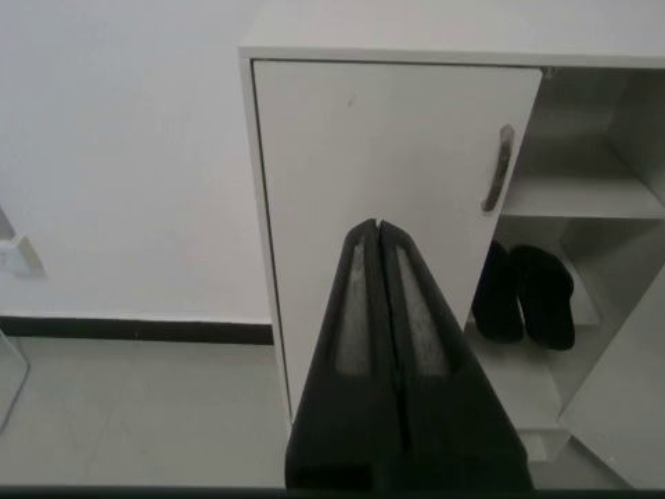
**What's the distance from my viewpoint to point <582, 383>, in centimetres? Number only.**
63.2

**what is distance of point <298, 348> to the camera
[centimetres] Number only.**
56.9

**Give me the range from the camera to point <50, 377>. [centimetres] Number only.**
89.6

